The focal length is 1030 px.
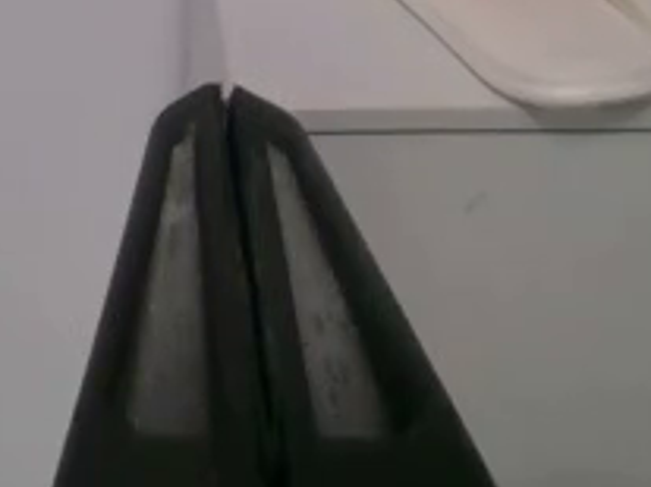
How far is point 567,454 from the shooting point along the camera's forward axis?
417mm

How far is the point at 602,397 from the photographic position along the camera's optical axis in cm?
39.7

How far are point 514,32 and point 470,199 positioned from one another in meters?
0.052

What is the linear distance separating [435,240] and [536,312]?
0.173 ft

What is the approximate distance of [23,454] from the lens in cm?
68.9

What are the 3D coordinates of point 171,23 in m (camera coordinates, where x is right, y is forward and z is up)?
(-0.078, 0.507, 0.111)

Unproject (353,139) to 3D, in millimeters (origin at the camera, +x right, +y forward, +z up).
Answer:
(7, 296, 30)

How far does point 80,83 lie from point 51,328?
17.4 cm

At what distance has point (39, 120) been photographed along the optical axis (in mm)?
527

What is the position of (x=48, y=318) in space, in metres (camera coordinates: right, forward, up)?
(-0.170, 0.614, -0.047)

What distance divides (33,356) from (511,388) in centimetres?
35.1

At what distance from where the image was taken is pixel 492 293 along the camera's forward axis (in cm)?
35.0

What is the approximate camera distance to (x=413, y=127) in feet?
0.981

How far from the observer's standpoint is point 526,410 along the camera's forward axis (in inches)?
15.55

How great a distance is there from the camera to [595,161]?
32.2 cm

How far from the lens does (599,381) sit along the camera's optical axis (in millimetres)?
391
